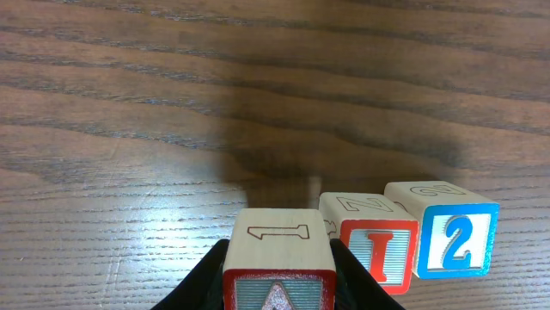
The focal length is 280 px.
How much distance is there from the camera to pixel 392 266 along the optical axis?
0.330 ft

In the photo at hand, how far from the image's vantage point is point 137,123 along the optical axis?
113mm

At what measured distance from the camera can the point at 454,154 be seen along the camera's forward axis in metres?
0.13

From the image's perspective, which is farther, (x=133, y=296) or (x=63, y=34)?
(x=133, y=296)

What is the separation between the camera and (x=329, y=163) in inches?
4.84

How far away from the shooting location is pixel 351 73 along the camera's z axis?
0.12 metres

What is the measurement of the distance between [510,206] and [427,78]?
0.255ft

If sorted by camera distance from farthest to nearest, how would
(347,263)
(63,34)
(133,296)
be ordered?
1. (133,296)
2. (63,34)
3. (347,263)

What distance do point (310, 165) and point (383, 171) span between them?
3.4 cm

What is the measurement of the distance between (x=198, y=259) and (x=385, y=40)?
12.5 cm

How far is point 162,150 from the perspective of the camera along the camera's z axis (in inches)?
4.55

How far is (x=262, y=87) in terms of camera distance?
11.5 cm

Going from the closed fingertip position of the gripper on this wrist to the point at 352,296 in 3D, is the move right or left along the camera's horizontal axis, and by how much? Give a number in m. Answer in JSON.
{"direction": "right", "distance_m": 0.017}

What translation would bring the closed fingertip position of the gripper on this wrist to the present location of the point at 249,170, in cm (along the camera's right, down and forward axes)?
(-1.1, -2.8, 2.5)

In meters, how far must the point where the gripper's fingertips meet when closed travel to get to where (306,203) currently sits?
0.04

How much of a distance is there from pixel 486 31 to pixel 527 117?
0.04 m

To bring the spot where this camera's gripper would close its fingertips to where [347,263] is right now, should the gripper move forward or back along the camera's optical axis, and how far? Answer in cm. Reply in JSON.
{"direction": "back", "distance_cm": 2.0}

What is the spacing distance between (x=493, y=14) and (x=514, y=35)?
0.046 feet

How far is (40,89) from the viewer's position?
0.352ft

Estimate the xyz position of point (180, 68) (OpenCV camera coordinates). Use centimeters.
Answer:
(-3.9, -3.5, 11.1)

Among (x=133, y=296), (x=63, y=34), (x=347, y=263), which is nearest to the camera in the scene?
(x=347, y=263)

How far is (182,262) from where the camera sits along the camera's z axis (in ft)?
0.41

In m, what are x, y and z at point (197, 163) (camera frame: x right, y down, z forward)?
(-0.034, 0.003, 0.118)

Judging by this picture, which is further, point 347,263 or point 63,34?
point 63,34

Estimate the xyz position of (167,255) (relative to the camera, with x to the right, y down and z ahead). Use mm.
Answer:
(-49, 44, 124)

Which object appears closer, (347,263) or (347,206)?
(347,263)

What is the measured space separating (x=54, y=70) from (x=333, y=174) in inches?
4.70
